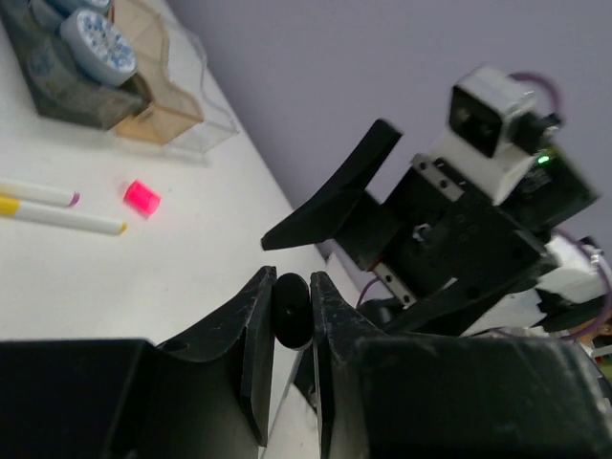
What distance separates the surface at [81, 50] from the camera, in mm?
roughly 314 mm
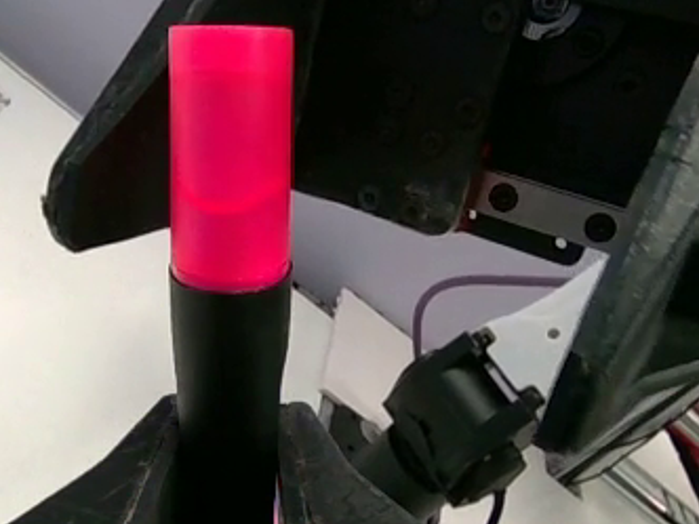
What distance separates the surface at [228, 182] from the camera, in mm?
roughly 102 mm
